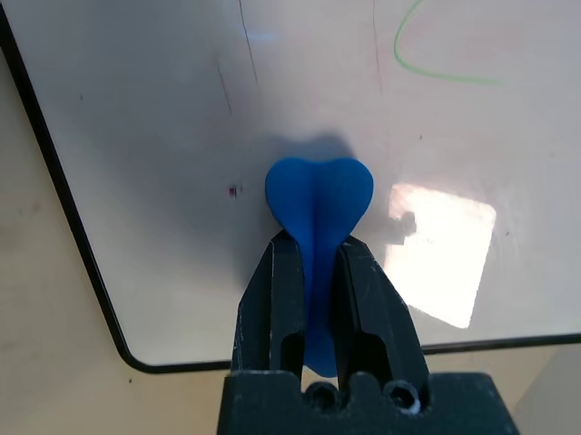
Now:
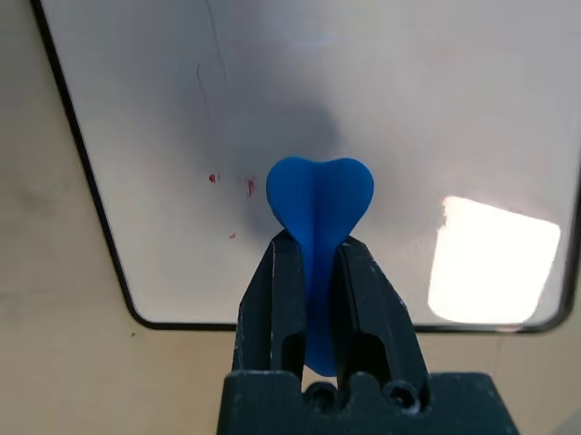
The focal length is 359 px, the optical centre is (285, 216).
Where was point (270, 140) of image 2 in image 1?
[322, 152]
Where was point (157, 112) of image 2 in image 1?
[176, 123]
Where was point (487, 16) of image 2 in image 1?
out of view
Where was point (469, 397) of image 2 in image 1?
on the gripper
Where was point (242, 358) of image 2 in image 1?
on the gripper
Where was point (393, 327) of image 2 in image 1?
on the gripper
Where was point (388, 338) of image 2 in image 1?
on the gripper
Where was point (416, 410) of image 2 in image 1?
on the gripper
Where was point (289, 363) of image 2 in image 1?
on the gripper
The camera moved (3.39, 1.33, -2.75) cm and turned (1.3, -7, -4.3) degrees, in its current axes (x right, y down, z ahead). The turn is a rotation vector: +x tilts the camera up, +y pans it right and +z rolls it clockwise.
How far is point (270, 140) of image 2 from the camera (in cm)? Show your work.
Same point in image 1: (322, 152)
Lens distortion: small
Without the rotation = (322, 152) rotated by (-1.3, 7, 4.3) degrees = (371, 164)
Disparity in x = 371 − 270 = 101 px
Pixels from centre = 371 − 285 = 86 px
Depth = (focal length × move right − pixels from centre × move ahead) ÷ disparity = (359 × 3.39 − 86 × (-2.75)) ÷ 101 = (1217.01 − (-236.5)) ÷ 101 = 1453.51 ÷ 101 = 14.4 cm
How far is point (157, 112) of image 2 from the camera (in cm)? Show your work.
Same point in image 1: (176, 123)
Lens distortion: small
Without the rotation = (176, 123) rotated by (-1.3, 7, 4.3) degrees = (230, 128)
Disparity in x = 230 − 157 = 73 px
Pixels from centre = 230 − 285 = -55 px
Depth = (focal length × move right − pixels from centre × move ahead) ÷ disparity = (359 × 3.39 − (-55) × (-2.75)) ÷ 73 = (1217.01 − 151.25) ÷ 73 = 1065.76 ÷ 73 = 14.6 cm
